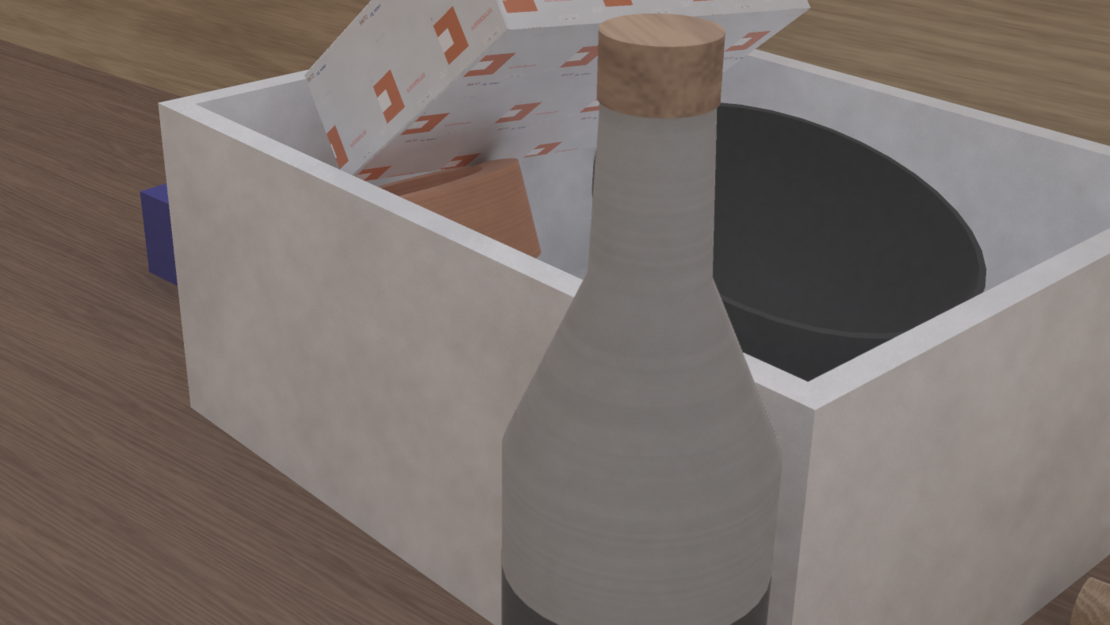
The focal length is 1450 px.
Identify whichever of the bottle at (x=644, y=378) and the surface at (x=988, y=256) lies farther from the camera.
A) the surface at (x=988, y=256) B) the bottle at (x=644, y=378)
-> A
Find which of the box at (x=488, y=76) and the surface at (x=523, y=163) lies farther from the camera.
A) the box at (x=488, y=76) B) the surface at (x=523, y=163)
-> B
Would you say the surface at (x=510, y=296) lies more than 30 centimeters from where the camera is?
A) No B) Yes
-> B
